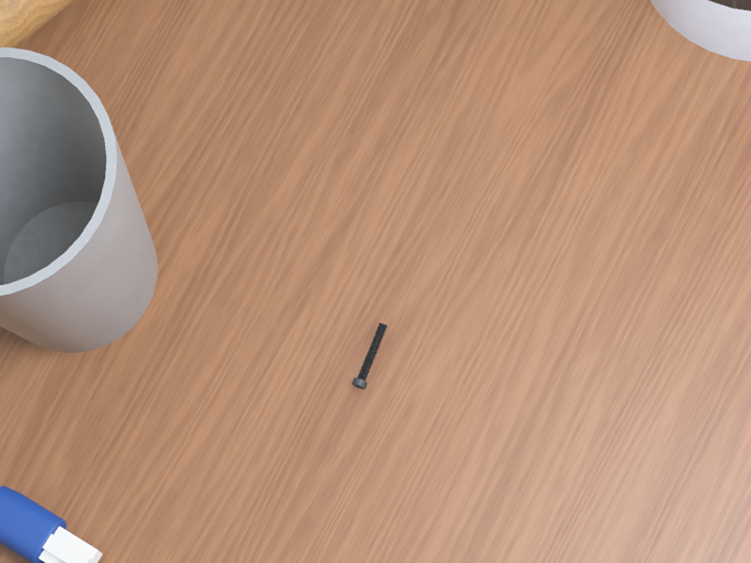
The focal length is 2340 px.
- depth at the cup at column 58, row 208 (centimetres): 76.6
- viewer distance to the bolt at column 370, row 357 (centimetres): 73.6
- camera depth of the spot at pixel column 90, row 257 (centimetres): 66.9
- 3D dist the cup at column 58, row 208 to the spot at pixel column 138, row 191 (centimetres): 2.7
